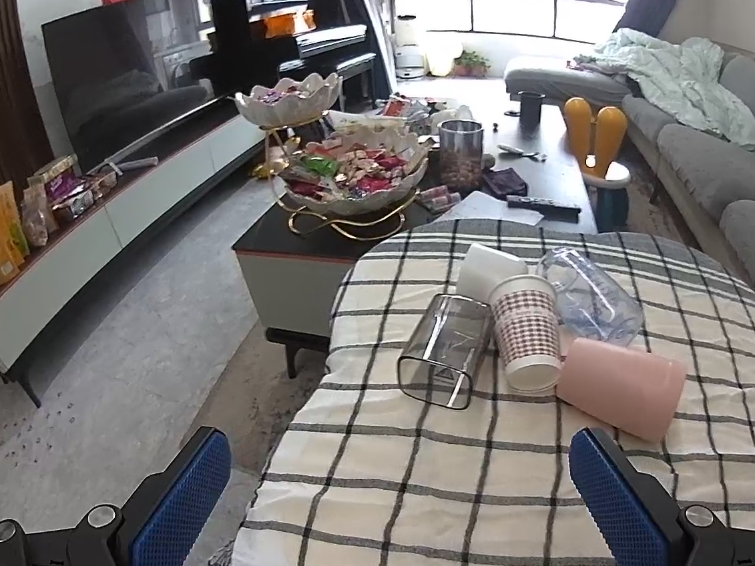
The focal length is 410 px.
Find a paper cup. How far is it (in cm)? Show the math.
Position in the image: (521, 302)
Opposite edges: (520, 275), (531, 392)
Size in pixels = sqrt((531 - 520)^2 + (392 - 275)^2) = 118 px
True size: about 11.0 cm
Depth = focal length * true size / size in pixels = 410 * 11.0 / 118 = 38.2 cm
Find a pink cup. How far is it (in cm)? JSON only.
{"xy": [632, 389], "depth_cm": 28.9}
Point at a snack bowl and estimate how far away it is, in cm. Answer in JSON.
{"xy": [306, 99], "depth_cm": 59.1}
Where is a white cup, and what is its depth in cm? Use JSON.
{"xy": [484, 268], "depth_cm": 40.3}
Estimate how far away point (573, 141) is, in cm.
125.7
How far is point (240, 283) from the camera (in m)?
1.359
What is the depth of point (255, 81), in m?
2.037
